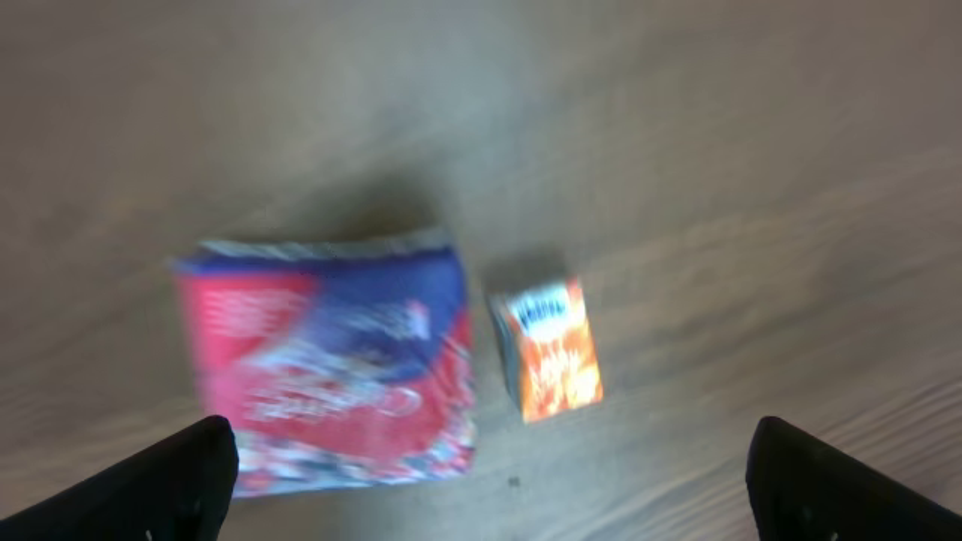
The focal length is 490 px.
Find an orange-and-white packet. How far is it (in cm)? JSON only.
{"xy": [552, 374], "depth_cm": 27.4}
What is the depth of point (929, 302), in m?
0.333
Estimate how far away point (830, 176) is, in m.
0.307
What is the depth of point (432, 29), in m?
0.264
